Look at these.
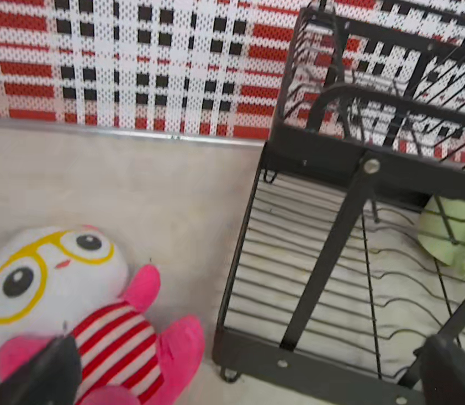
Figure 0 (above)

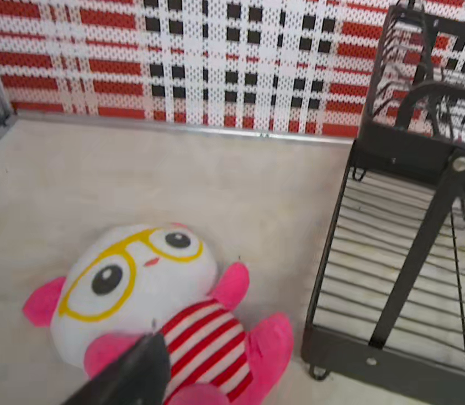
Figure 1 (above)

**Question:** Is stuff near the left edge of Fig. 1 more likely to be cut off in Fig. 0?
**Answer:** yes

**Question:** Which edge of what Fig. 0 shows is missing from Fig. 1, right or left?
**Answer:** right

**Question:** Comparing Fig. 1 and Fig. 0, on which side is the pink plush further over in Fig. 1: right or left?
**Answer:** right

